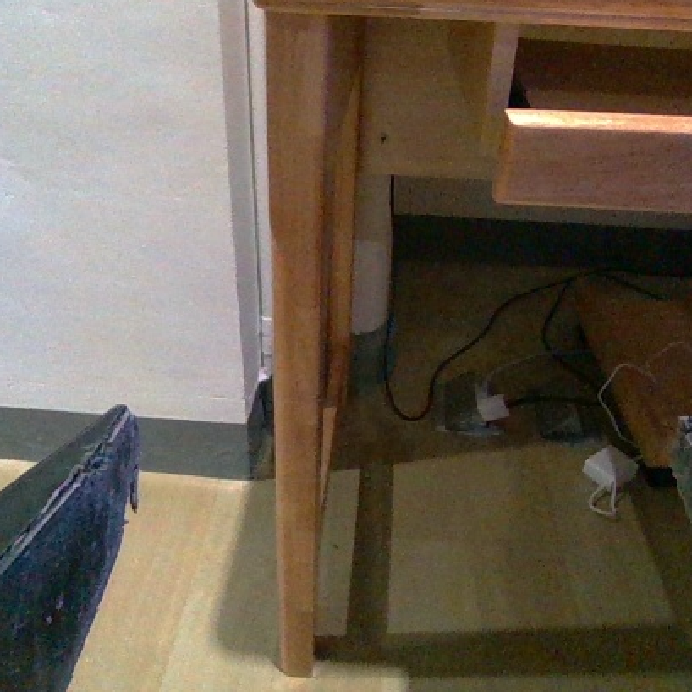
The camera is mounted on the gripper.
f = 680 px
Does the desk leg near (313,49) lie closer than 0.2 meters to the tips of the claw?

No.

